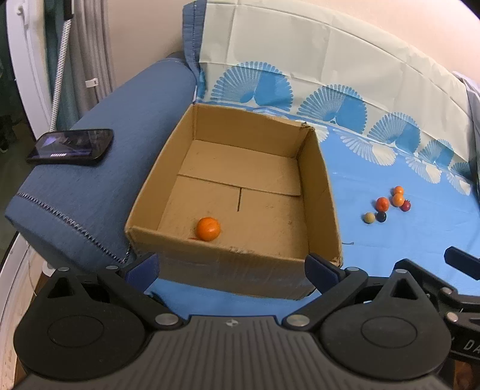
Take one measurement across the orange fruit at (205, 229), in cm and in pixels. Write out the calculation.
Real size: about 3.8 cm
Edges: (196, 229), (220, 229)
Size in the image = 220 - 196 = 24 px
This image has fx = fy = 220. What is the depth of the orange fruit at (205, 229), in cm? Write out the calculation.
Distance from the camera = focal length * real size / size in the image = 220 * 3.8 / 24 = 34.8 cm
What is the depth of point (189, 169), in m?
0.465
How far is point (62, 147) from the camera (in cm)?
26.6
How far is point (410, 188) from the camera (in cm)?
56.7
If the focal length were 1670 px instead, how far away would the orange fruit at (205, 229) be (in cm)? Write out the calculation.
Distance from the camera = focal length * real size / size in the image = 1670 * 3.8 / 24 = 264.4 cm
